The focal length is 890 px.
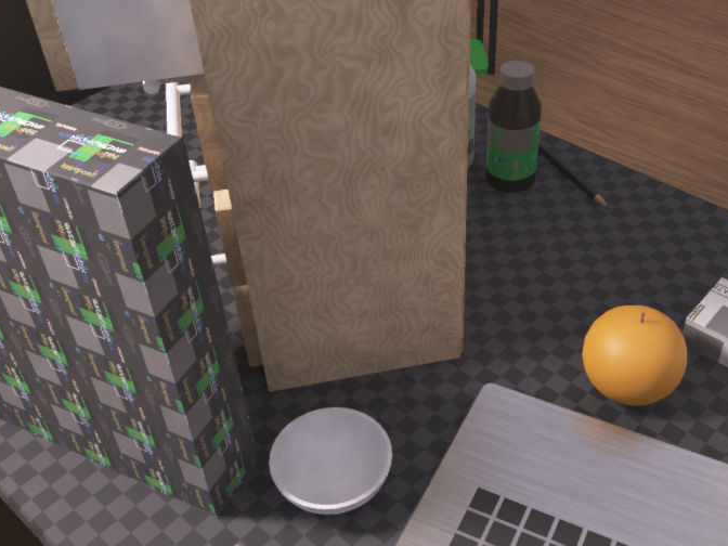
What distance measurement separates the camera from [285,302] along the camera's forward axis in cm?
62.3

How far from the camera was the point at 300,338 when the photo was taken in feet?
2.13

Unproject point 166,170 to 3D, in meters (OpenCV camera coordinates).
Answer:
(-0.098, -0.051, 0.447)

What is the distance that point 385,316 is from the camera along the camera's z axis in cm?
65.0

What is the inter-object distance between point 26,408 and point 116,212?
0.27 m

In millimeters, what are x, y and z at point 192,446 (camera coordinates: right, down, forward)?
(-106, 107, 551)

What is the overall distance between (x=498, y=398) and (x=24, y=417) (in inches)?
13.56

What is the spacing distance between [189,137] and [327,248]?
40.9cm

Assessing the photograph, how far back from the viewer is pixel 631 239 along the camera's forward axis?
2.579 ft

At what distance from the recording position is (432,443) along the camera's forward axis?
63.5 centimetres

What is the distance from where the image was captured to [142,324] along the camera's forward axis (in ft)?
1.59

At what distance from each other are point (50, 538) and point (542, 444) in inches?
13.29

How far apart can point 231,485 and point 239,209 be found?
19.0 cm

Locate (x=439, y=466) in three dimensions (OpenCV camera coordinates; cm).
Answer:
(5.2, 13.3, 60.6)

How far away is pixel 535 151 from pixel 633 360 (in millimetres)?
284

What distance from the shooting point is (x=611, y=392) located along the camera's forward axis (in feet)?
2.05

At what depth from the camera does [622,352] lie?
0.61 metres

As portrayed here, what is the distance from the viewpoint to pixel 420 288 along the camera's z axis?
637mm
